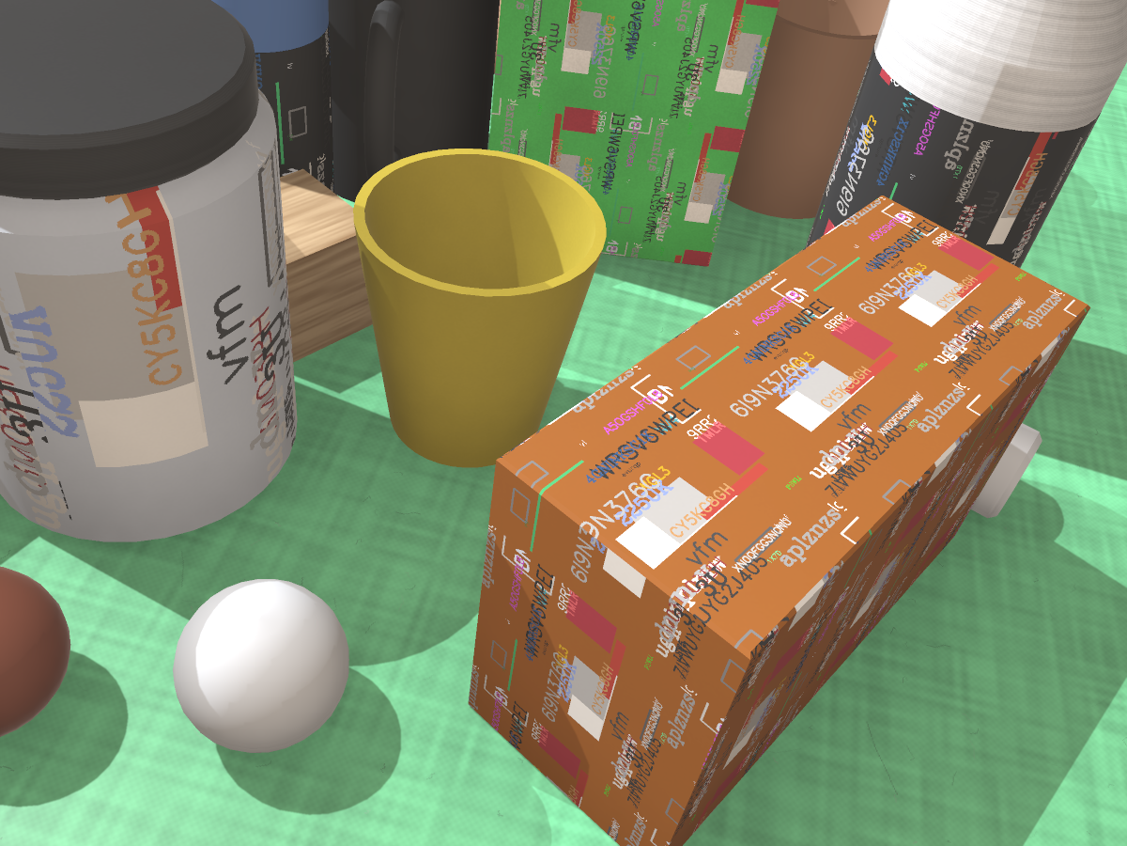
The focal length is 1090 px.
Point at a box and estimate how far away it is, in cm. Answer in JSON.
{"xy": [748, 512], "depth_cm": 20.9}
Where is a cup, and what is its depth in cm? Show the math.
Pixel: (466, 339)
Endpoints: (373, 324), (588, 284)
Size in the image = √((588 - 373)² + (324 - 284)²) = 219 px
Actual size ≈ 6.1 cm
Distance from the camera = focal length · actual size / size in the image = 1090 · 6.1 / 219 = 30.4 cm
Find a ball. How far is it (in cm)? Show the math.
Pixel: (261, 665)
Endpoints: (174, 665), (348, 665)
Size in the image = 348 - 174 = 174 px
Actual size ≈ 3.8 cm
Distance from the camera = focal length · actual size / size in the image = 1090 · 3.8 / 174 = 23.8 cm
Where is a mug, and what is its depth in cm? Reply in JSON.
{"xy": [424, 86], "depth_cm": 38.9}
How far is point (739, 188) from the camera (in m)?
0.452
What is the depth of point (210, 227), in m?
0.240
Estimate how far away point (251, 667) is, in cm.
23.6
